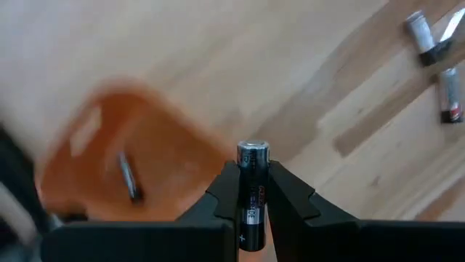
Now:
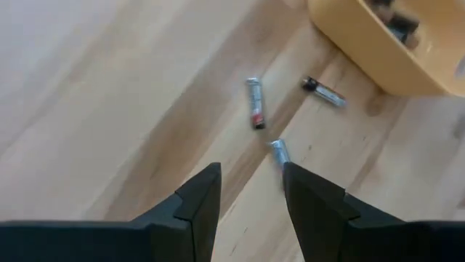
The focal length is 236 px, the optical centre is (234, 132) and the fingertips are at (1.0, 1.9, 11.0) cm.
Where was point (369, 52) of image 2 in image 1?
out of view
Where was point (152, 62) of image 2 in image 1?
out of view
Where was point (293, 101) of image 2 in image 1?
out of view
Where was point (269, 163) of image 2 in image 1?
[433, 92]
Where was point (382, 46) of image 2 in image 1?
out of view
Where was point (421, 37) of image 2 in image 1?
out of view
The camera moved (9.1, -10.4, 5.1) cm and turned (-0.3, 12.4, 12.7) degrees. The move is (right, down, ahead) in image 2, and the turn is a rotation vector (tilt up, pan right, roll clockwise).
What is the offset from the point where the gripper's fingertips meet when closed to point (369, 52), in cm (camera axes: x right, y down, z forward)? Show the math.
Match in image 1: out of view, so can't triangulate
Depth by eye ≈ 19.7 cm
Right of the camera ≈ 11.4 cm
Down from the camera ≈ -6.8 cm
From the fingertips = (right, down, depth) - fingertips = (11.4, -6.8, 19.7) - (1.0, 1.9, 11.0) = (10.4, -8.7, 8.7) cm
If I closed now, would that point be between the fingertips? no
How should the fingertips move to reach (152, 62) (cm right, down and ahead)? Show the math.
Match in image 1: out of view, so can't triangulate
Depth by eye ≈ 18.3 cm
Right of the camera = (x - centre x) * depth / focal length = (152 - 234) * 18.3 / 236 = -6.4 cm
Down from the camera = (y - centre y) * depth / focal length = (62 - 132) * 18.3 / 236 = -5.4 cm
From the fingertips = (right, down, depth) - fingertips = (-6.4, -5.4, 18.3) - (1.0, 1.9, 11.0) = (-7.4, -7.3, 7.3) cm
If I closed now, would that point be between the fingertips? no
